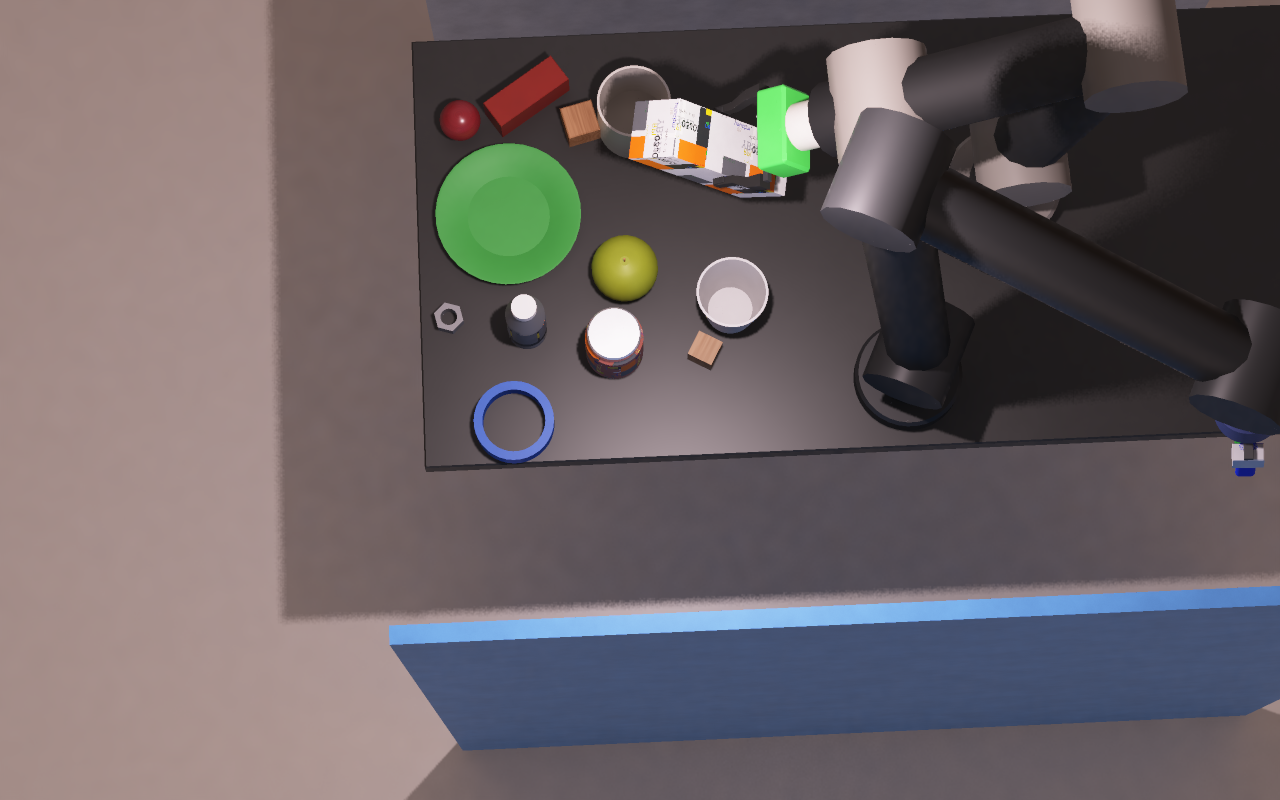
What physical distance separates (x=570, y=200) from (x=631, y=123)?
0.127 meters

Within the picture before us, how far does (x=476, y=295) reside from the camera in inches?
144.82

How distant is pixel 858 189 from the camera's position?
9.378ft

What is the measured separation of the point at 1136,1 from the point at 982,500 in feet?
4.807

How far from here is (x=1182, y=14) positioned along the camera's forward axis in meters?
3.750

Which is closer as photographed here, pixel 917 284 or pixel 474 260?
pixel 917 284

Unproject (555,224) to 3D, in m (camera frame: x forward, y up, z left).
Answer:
(3.688, 0.215, 0.104)

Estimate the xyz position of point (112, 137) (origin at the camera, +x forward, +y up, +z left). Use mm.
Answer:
(4574, 400, 803)

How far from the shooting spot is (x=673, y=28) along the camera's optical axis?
14.611 feet

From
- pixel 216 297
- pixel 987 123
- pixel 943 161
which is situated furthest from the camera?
pixel 216 297

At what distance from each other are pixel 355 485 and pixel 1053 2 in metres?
1.254

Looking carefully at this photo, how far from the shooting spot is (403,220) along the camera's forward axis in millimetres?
4549

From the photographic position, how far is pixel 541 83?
3681 millimetres

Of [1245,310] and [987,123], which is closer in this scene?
[1245,310]

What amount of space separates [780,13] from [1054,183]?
1.032 m

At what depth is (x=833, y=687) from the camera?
373.0 cm

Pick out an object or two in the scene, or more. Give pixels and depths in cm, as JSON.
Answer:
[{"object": "plate", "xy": [508, 213], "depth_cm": 369.5}]

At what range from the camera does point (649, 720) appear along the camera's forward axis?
4055mm
